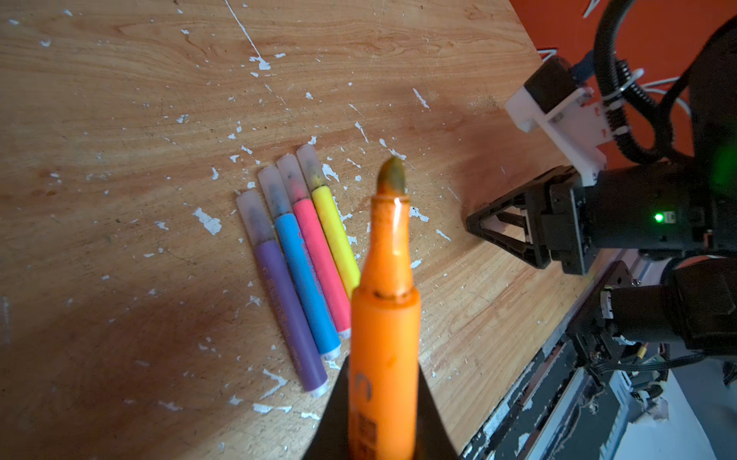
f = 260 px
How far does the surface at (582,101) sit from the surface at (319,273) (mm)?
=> 226 millimetres
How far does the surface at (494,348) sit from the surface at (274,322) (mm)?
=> 203 millimetres
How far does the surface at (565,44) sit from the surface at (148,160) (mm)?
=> 730 millimetres
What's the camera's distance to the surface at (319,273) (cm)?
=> 18.7 centimetres
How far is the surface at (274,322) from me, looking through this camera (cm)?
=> 17.4 centimetres
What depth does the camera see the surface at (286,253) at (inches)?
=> 7.2 inches
